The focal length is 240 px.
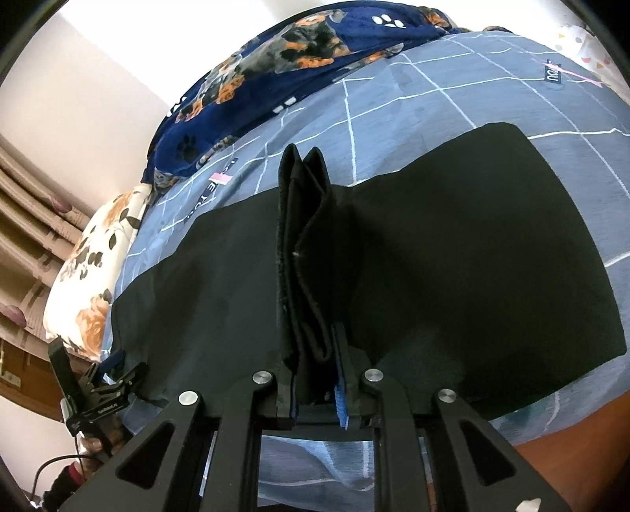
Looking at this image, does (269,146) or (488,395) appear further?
(269,146)

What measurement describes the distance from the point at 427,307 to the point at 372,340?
0.04m

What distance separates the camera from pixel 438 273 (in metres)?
0.12

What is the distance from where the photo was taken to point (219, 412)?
64mm

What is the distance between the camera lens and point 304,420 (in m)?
0.12

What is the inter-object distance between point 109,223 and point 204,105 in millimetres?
531

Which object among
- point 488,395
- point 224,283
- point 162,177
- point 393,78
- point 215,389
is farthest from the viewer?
point 162,177

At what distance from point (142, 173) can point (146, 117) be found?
0.24 m

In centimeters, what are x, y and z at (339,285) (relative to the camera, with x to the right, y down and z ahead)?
(1.4, 1.1, 13.9)

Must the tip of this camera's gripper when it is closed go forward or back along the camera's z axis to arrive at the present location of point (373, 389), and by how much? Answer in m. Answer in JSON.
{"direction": "back", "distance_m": 0.059}

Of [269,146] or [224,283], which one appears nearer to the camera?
[224,283]

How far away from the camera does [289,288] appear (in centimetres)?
9.5

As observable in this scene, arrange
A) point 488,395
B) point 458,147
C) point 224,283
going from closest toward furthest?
point 488,395 → point 458,147 → point 224,283

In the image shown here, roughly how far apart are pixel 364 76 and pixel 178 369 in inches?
18.47

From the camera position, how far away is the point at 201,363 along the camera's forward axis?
0.598 feet

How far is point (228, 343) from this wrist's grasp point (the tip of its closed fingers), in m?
0.09

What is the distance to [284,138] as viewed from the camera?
0.30 m

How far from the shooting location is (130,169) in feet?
2.14

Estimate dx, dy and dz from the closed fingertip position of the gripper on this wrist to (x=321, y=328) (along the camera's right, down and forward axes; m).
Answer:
(0.002, -0.011, -0.031)

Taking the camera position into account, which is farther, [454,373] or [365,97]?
[365,97]

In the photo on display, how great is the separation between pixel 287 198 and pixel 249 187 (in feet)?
0.72

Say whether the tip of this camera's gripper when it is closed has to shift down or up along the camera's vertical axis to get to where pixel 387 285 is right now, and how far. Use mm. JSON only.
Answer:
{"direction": "up", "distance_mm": 26}

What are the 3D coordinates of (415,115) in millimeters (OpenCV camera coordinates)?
(107, -159, 202)

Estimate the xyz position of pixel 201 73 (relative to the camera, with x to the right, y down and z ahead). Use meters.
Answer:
(-0.296, -0.509, 0.435)

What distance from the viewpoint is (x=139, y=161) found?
63.7 cm

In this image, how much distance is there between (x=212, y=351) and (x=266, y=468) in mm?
105

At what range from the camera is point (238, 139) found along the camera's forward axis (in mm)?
427
